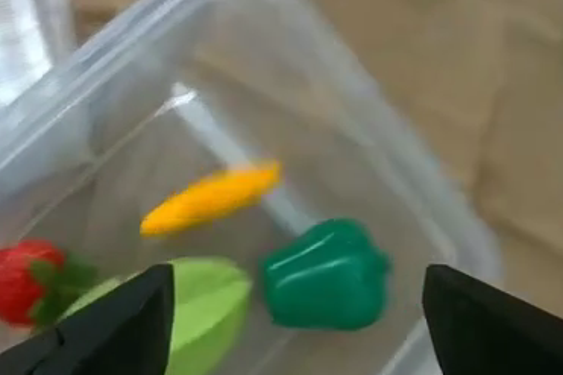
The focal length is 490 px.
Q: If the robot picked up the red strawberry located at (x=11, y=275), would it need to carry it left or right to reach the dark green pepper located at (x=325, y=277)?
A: right
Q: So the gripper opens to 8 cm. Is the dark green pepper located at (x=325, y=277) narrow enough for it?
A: yes
